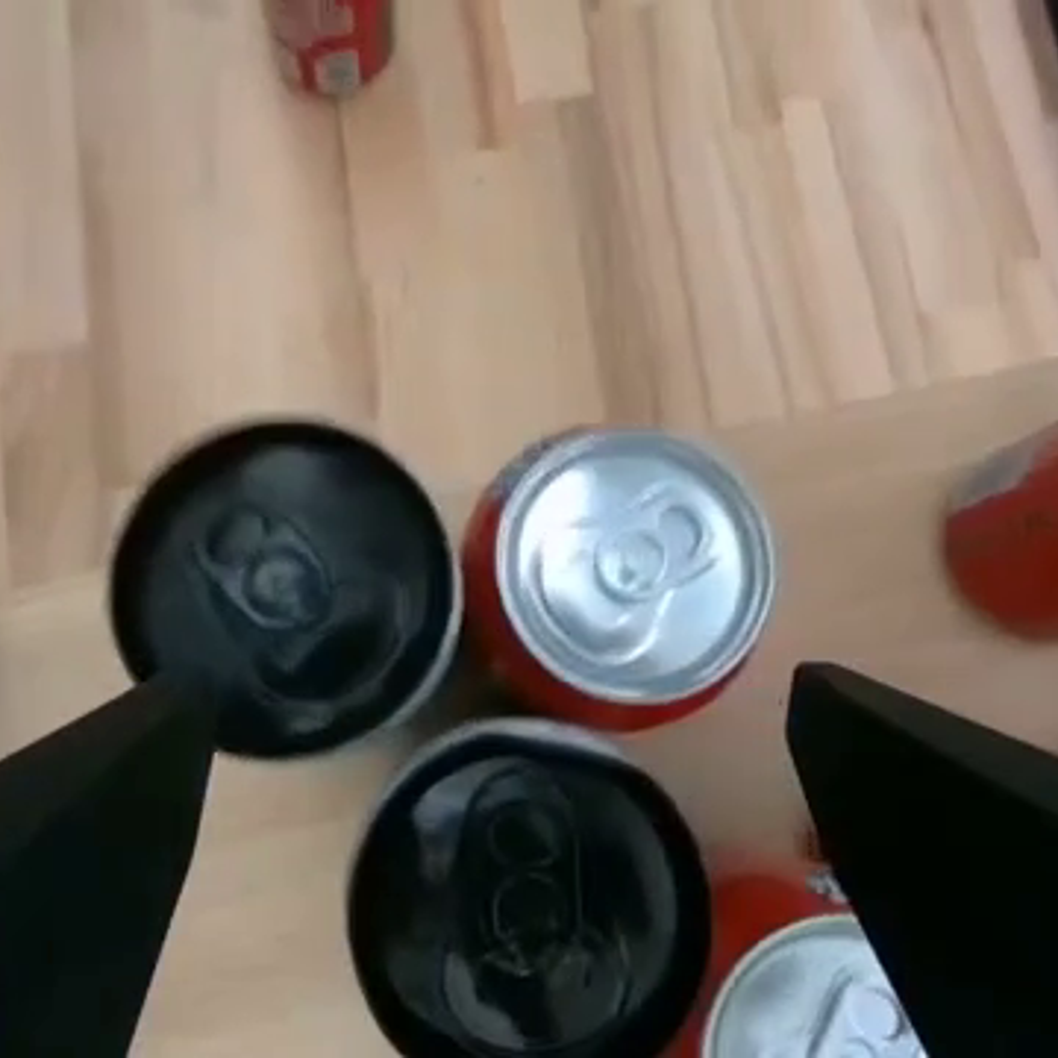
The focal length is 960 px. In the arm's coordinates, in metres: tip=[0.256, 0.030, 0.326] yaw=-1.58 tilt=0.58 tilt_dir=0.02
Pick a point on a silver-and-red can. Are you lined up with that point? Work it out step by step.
Silver-and-red can: at (797, 988)
Where the gripper would land: (494, 712)
Gap right in the image ≈ 0.056 m
Gap up in the image ≈ -0.047 m
Image right, in the arm's axes = (cos(yaw), sin(yaw)) = (cos(-1.58), sin(-1.58)) = (-0.009, -1.000)
Image up, in the arm's axes = (-sin(yaw), cos(yaw)) = (1.000, -0.009)
Move = gap right × image right + gap up × image up = 0.056 × (-0.009, -1.000) + (-0.047) × (1.000, -0.009) = (-0.048, -0.056) m
New position = tip + move = (0.256, 0.030) + (-0.048, -0.056) = (0.208, -0.026) m
Distance to move = √((-0.048)² + (-0.056)²) = 0.074 m
Lined up (within 0.02 m)? 0.074 ≥ 0.02, so no
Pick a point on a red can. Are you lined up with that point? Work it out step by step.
Red can: at (348, 57)
Where the gripper would land: (494, 712)
Gap right in the image ≈ -0.054 m
Gap up in the image ≈ 0.327 m
Image right, in the arm's axes = (cos(yaw), sin(yaw)) = (cos(-1.58), sin(-1.58)) = (-0.009, -1.000)
Image up, in the arm's axes = (-sin(yaw), cos(yaw)) = (1.000, -0.009)
Move = gap right × image right + gap up × image up = -0.054 × (-0.009, -1.000) + 0.327 × (1.000, -0.009) = (0.327, 0.051) m
New position = tip + move = (0.256, 0.030) + (0.327, 0.051) = (0.583, 0.081) m
Distance to move = √(0.327² + 0.051²) = 0.331 m
Lined up (within 0.02 m)? 0.331 ≥ 0.02, so no
